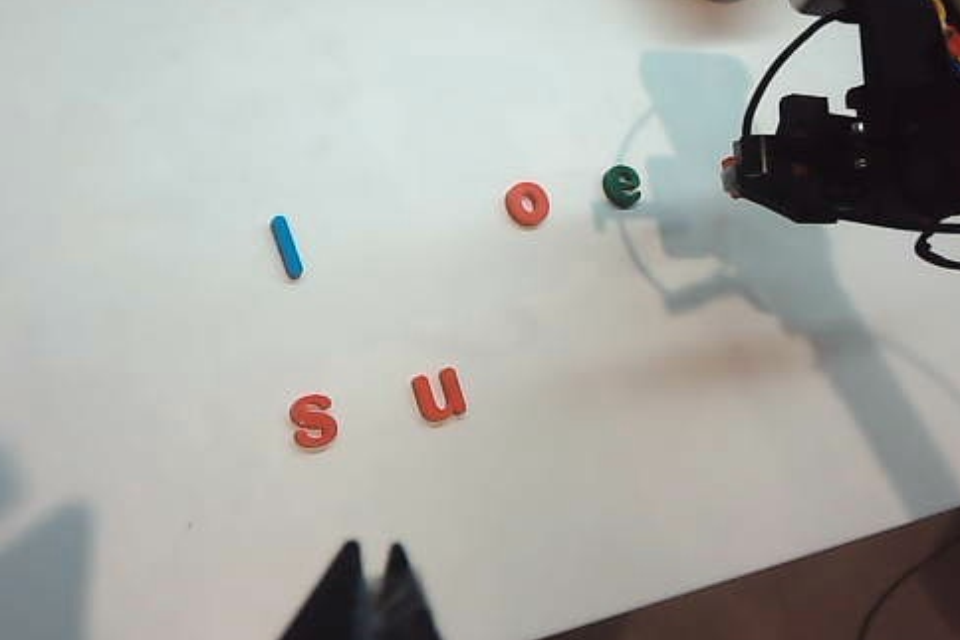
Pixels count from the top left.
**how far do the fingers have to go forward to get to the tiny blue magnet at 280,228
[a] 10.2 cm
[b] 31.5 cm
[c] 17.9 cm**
b

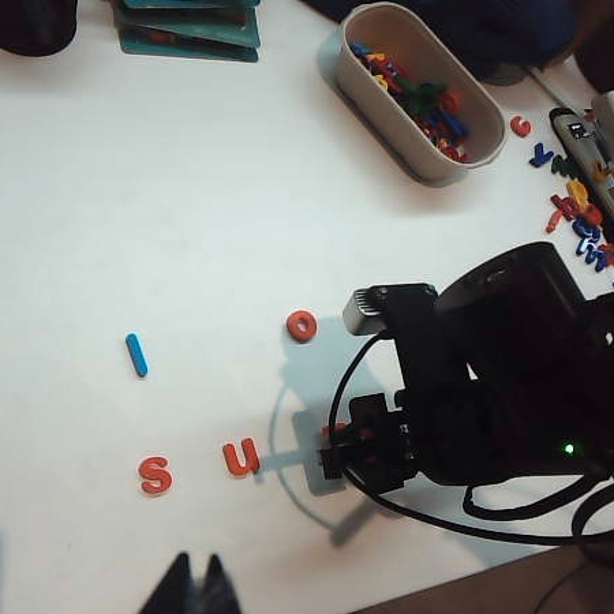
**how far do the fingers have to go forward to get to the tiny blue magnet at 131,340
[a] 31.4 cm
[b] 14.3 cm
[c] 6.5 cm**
a

